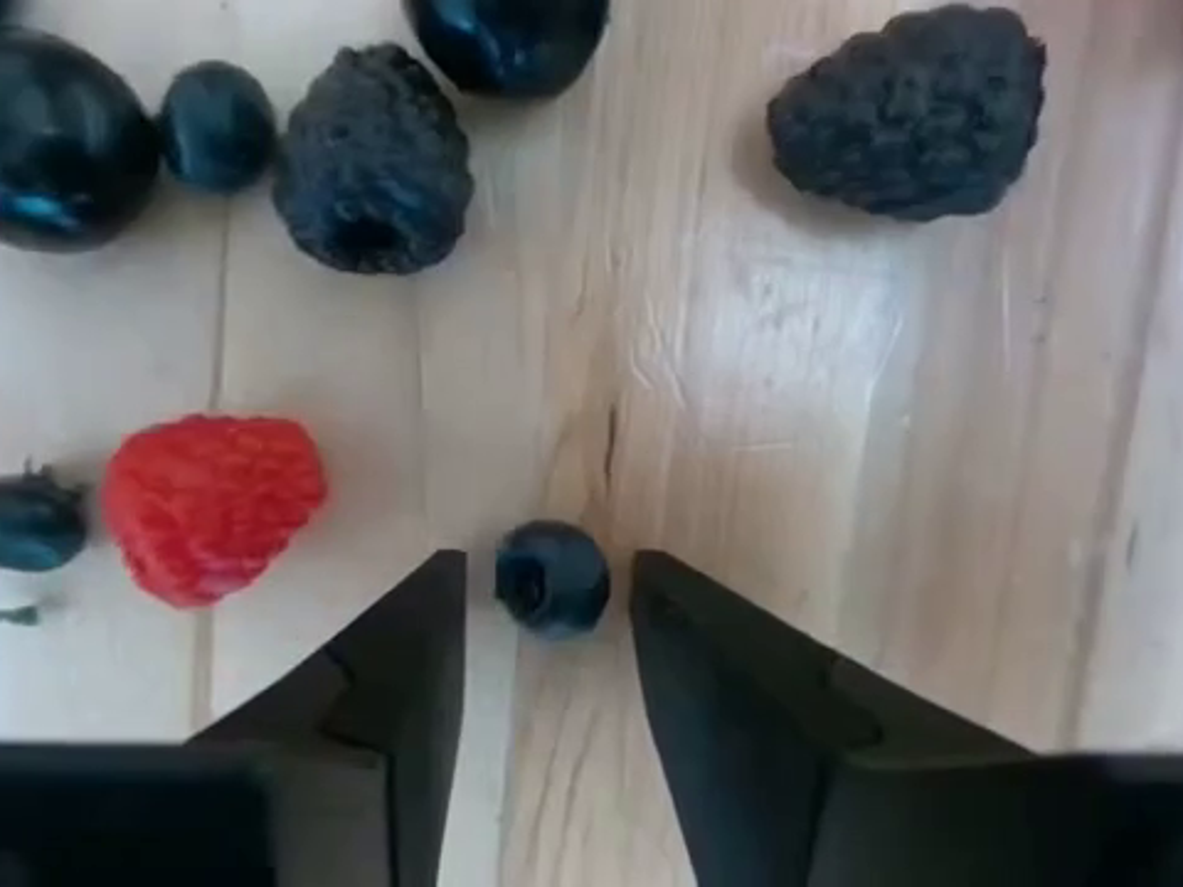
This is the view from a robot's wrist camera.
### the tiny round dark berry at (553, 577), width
Close to 1.4 centimeters.

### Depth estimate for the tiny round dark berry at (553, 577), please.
Around 9.9 centimeters.

